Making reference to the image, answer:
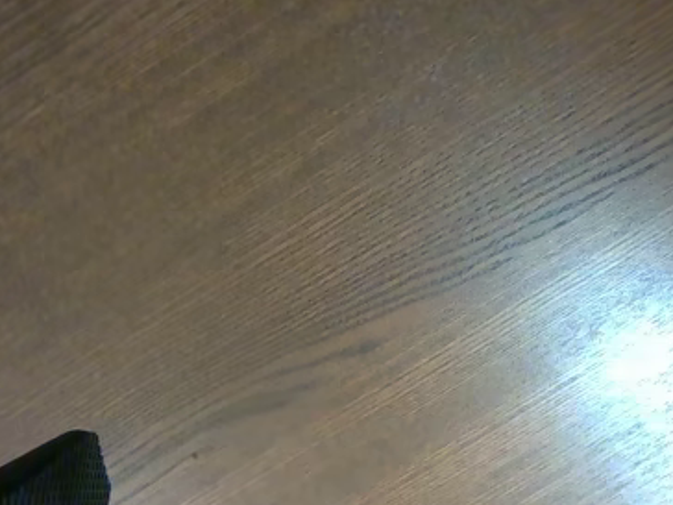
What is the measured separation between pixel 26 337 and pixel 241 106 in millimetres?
144

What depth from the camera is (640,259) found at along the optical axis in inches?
11.24

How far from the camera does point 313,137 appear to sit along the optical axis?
0.869 feet

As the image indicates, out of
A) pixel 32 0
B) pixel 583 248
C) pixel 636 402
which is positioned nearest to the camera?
pixel 32 0

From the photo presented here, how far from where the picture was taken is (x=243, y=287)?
28.2cm

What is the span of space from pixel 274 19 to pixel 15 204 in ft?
0.45

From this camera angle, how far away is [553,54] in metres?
0.26

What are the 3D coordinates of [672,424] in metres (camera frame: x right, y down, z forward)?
(0.184, 0.094, 0.312)

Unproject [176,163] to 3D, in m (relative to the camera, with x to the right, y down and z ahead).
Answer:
(-0.068, -0.038, 0.266)

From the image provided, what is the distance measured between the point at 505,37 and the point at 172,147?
0.15 m

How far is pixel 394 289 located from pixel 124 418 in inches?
5.64

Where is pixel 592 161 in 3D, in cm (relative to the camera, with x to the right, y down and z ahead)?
(12.1, -4.3, 27.1)

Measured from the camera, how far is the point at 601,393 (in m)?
0.30

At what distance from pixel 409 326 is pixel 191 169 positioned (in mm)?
124

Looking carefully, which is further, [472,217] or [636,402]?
[636,402]

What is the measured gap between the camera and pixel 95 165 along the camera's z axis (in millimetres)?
265

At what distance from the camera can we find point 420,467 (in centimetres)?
31.2

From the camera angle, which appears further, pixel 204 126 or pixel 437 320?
pixel 437 320

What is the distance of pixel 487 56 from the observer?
0.845ft

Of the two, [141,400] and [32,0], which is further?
[141,400]

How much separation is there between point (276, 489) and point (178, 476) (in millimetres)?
49

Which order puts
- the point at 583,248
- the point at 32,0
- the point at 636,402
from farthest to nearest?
1. the point at 636,402
2. the point at 583,248
3. the point at 32,0

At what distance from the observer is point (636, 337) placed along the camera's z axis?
11.68 inches
